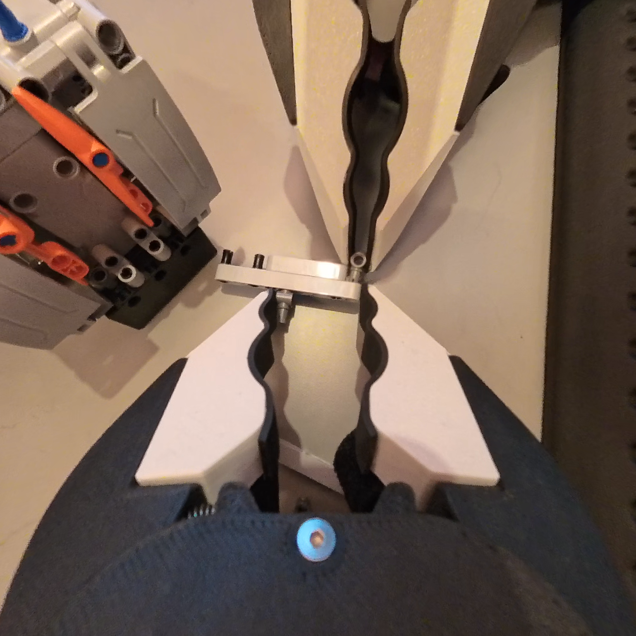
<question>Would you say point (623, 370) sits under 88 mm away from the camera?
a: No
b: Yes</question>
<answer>a: No</answer>
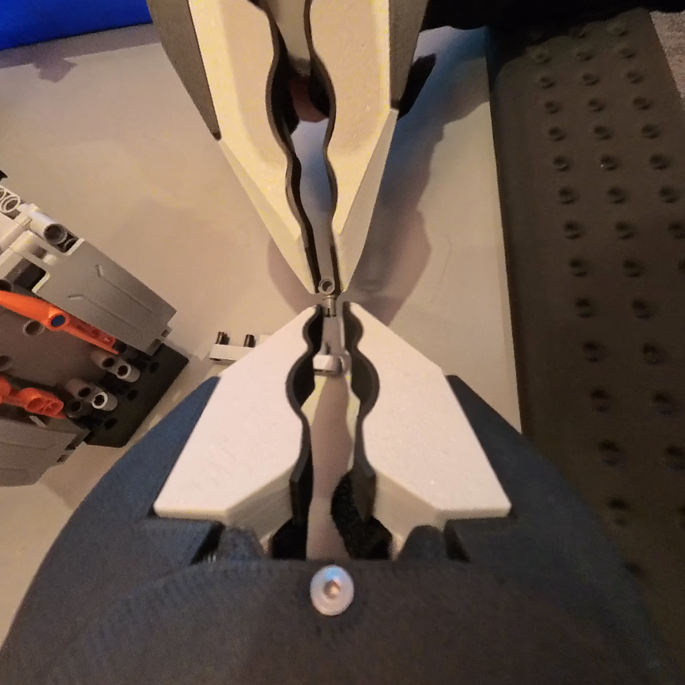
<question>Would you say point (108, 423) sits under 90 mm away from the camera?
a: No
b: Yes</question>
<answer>a: No</answer>
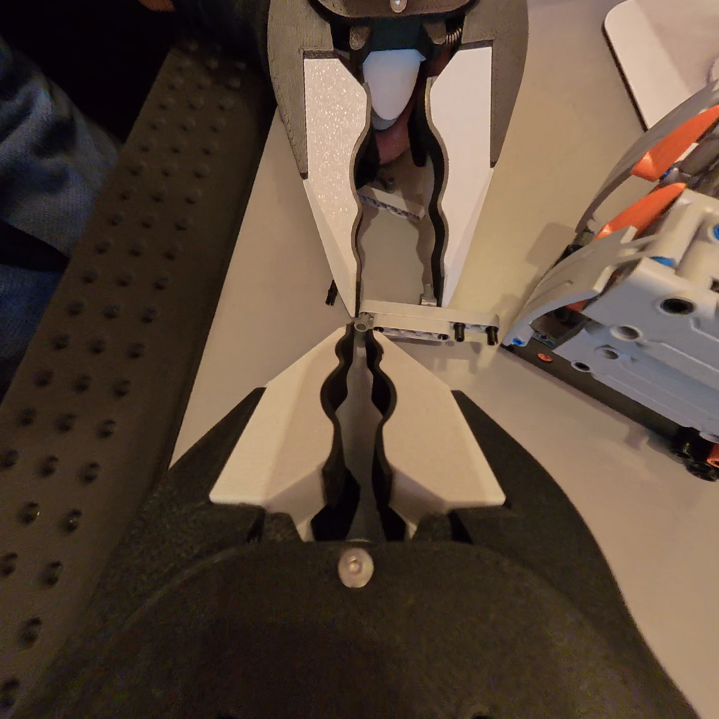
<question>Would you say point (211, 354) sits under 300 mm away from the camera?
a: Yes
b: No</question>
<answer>a: Yes</answer>
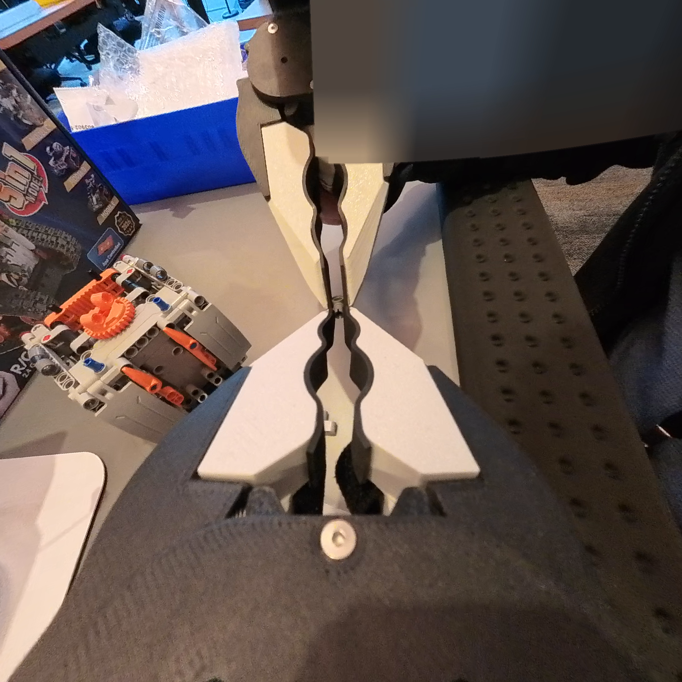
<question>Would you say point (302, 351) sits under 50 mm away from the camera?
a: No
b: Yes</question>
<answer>a: No</answer>
